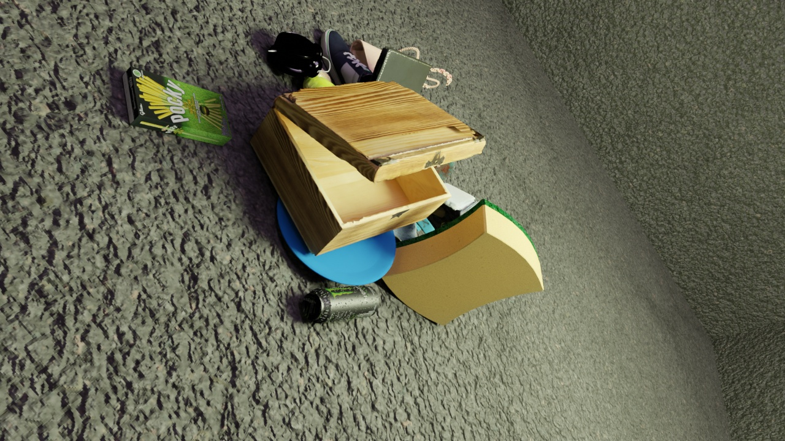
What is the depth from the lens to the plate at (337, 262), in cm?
95.4
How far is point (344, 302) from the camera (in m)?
0.857
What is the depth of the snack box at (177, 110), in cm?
81.7
